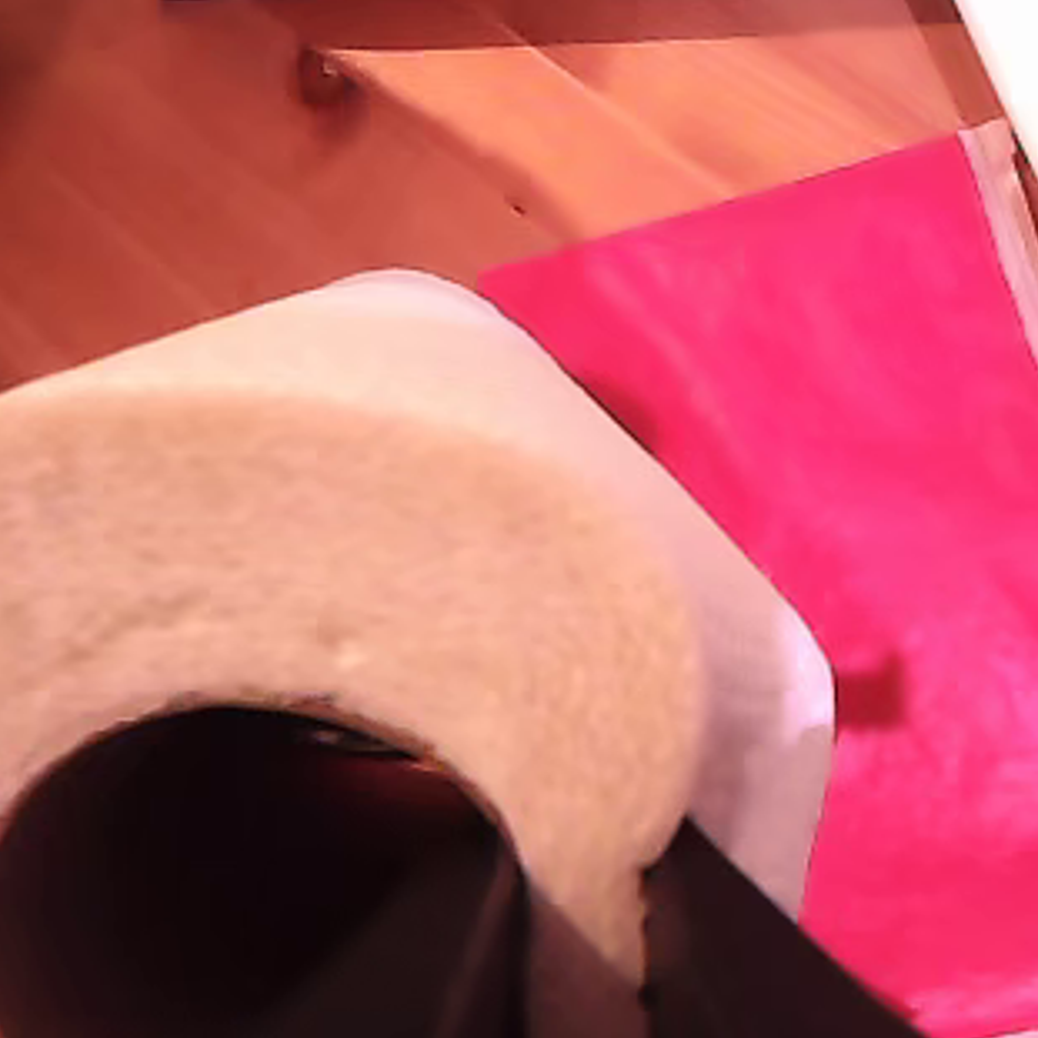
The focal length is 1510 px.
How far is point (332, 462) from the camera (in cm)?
10.8
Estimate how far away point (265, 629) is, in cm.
10.9
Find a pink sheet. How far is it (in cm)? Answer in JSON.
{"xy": [809, 345], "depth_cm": 46.2}
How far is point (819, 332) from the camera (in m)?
0.462
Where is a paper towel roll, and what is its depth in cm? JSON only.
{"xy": [342, 505], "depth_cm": 10.8}
